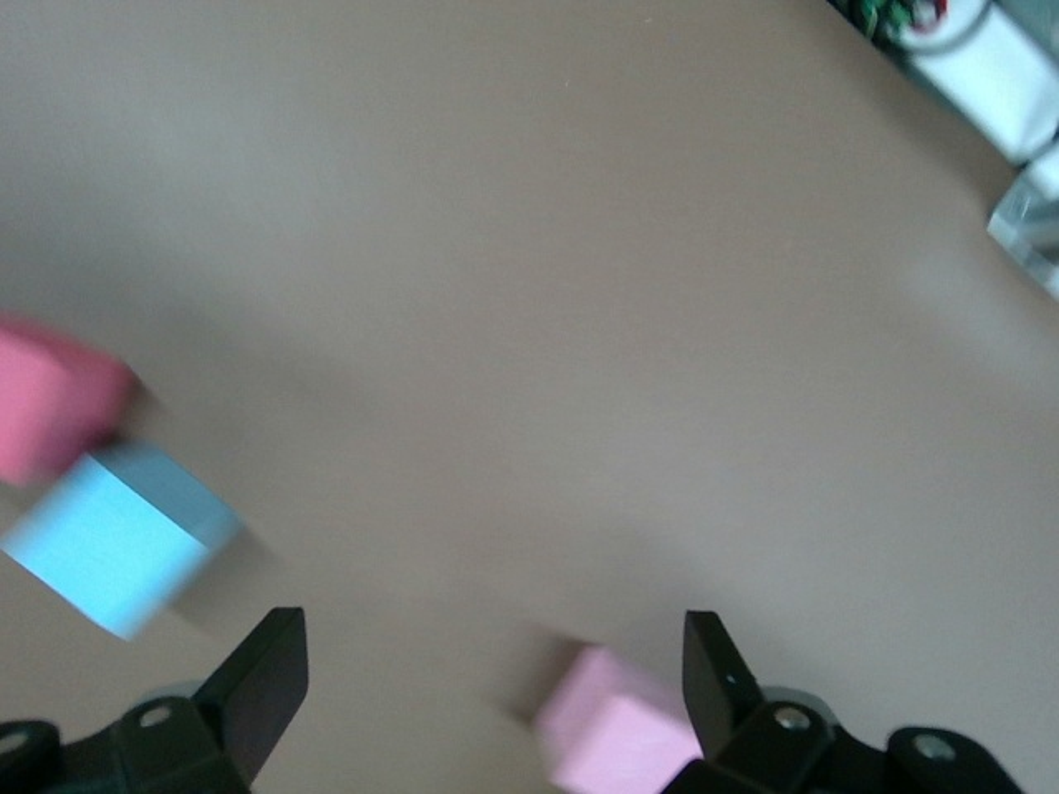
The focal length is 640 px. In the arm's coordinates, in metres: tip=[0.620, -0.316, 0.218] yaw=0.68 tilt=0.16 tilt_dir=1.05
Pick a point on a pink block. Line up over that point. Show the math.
Pink block: pixel (613, 736)
Spot straight below the gripper: (462, 498)
Offset right in the picture ≈ 0.074 m
Offset up in the picture ≈ -0.122 m
Picture right, in the arm's axes = (cos(yaw), sin(yaw)) = (cos(0.68), sin(0.68)) = (0.778, 0.629)
Picture up, in the arm's axes = (-sin(yaw), cos(yaw)) = (-0.629, 0.778)
Move = offset right × picture right + offset up × picture up = 0.074 × (0.778, 0.629) + (-0.122) × (-0.629, 0.778) = (0.134, -0.048) m
New position = tip + move = (0.620, -0.316) + (0.134, -0.048) = (0.754, -0.364) m
Distance to move = √(0.134² + (-0.048)²) = 0.142 m
Lined up before moving (within 0.02 m)? 0.142 ≥ 0.02, so no
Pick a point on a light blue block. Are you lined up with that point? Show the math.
Light blue block: pixel (106, 536)
Spot straight below the gripper: (462, 498)
Offset right in the picture ≈ -0.170 m
Offset up in the picture ≈ 0.000 m
Picture right, in the arm's axes = (cos(yaw), sin(yaw)) = (cos(0.68), sin(0.68)) = (0.778, 0.629)
Picture up, in the arm's axes = (-sin(yaw), cos(yaw)) = (-0.629, 0.778)
Move = offset right × picture right + offset up × picture up = -0.170 × (0.778, 0.629) + 0.000 × (-0.629, 0.778) = (-0.132, -0.107) m
New position = tip + move = (0.620, -0.316) + (-0.132, -0.107) = (0.488, -0.423) m
Distance to move = √((-0.132)² + (-0.107)²) = 0.170 m
Lined up (within 0.02 m)? 0.170 ≥ 0.02, so no
